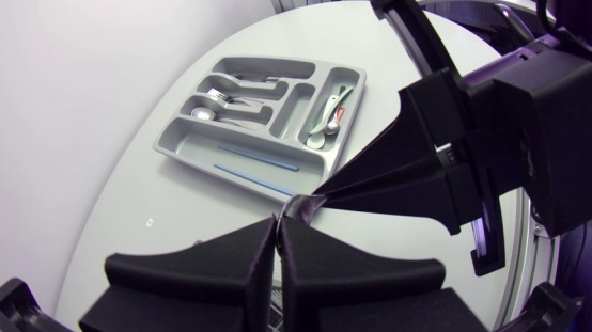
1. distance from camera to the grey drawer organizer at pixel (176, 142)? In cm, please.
The grey drawer organizer at pixel (176, 142) sits about 48.1cm away.
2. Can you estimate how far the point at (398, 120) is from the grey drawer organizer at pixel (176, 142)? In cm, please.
Best guess: 49.3cm.
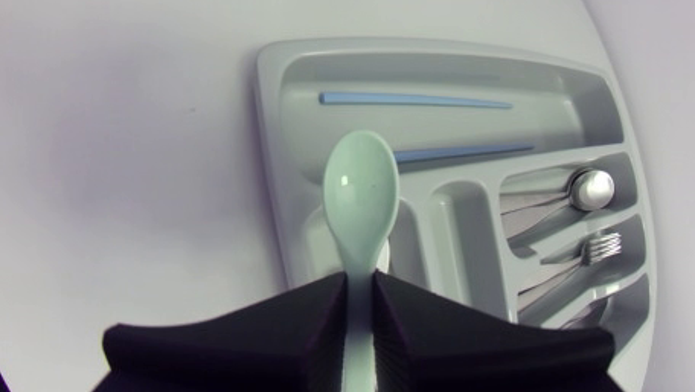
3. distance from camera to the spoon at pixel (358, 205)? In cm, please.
The spoon at pixel (358, 205) sits about 10.3cm away.
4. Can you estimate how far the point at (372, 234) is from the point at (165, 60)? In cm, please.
Best guess: 17.0cm.
